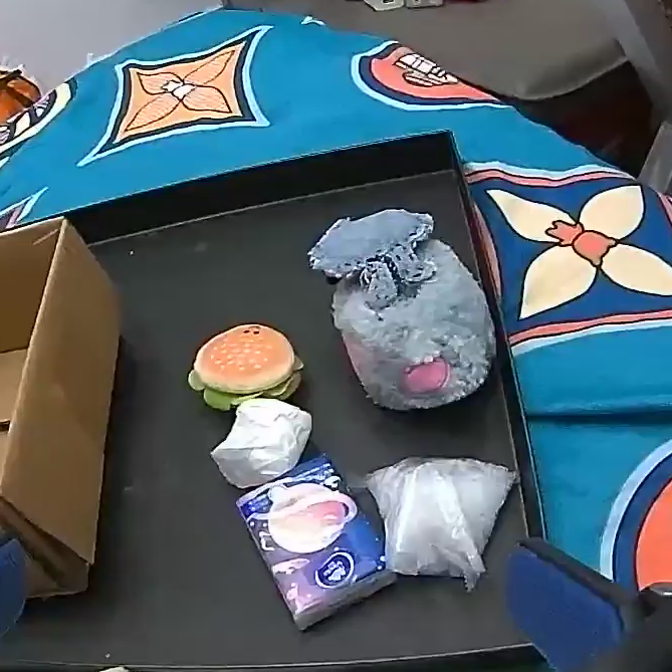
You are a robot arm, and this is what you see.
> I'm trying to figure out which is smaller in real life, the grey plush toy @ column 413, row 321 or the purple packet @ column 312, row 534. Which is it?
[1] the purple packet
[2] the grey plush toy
[1]
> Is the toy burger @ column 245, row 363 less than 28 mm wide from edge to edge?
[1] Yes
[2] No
[2]
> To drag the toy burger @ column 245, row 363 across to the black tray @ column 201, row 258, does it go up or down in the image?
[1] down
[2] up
[2]
